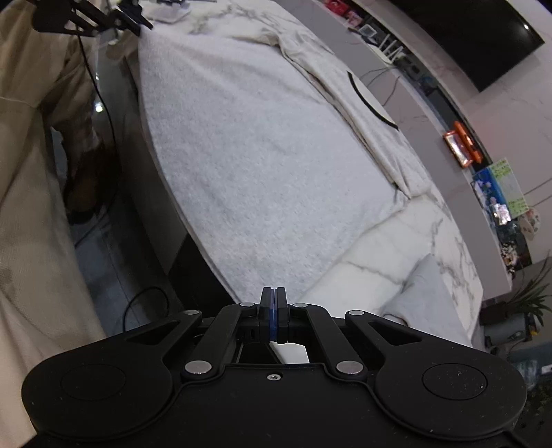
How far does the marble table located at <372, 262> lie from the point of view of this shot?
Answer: 12.4 inches
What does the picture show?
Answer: A black gripper is in front of a marble-topped table covered with grey and white cloths, with beige fabric on the left and a dark panel, colourful items and green leaves on the far side.
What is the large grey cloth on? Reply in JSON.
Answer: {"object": "large grey cloth", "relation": "on", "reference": "marble-topped table"}
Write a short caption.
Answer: A large grey cloth lies spread over a marble-topped table.
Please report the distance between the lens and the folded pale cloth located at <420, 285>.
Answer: 12.4 inches
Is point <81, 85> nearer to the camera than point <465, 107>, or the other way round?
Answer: point <81, 85>
